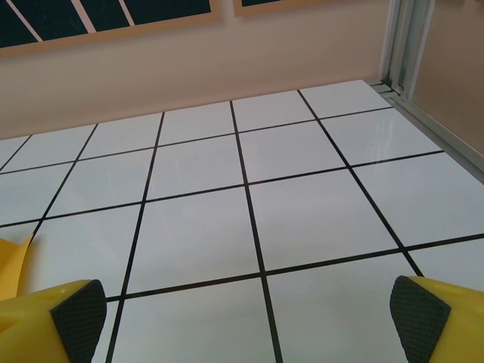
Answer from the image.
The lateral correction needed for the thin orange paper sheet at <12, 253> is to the left.
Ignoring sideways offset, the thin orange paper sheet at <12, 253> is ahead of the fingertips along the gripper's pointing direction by 5.1 in.
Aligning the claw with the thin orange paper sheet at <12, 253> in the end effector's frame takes 7.8 in to the left and 3.6 in down.
